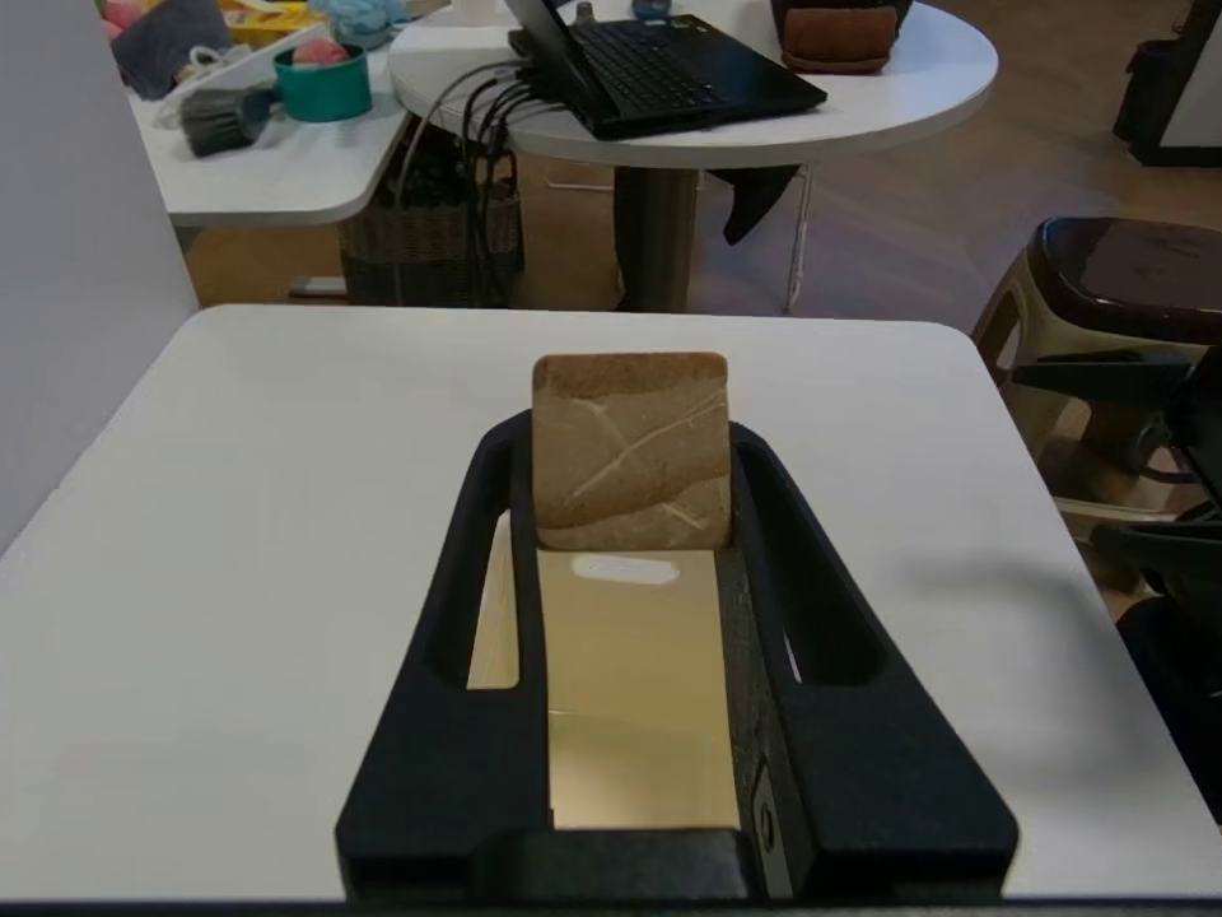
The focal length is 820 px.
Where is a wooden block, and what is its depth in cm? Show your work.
Position in the image: (630, 409)
Edges: (532, 453), (728, 450)
Size in the image = √((728 - 532)² + (453 - 450)²) = 196 px
Physical size ≈ 2.6 cm
Depth = focal length × physical size / size in the image = 820 × 2.6 / 196 = 10.9 cm
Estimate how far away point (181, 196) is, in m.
0.816
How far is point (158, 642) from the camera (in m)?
0.423
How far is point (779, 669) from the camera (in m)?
0.084
